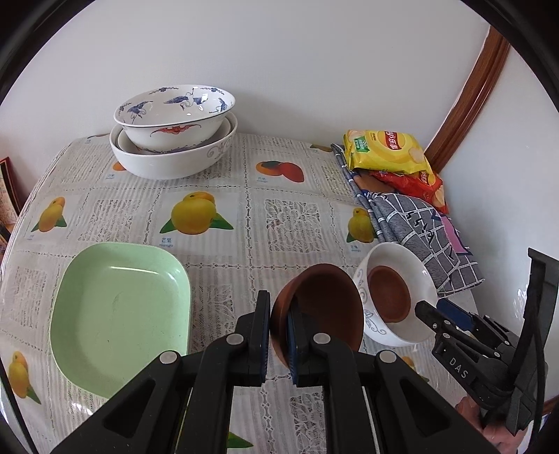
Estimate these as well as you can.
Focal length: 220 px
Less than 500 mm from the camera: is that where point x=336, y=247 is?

yep

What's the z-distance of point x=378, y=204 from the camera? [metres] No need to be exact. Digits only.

0.30

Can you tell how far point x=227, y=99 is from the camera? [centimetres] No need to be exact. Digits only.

27

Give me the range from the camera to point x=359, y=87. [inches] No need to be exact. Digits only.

14

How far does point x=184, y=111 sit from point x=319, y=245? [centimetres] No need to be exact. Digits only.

32

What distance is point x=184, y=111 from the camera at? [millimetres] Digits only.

301

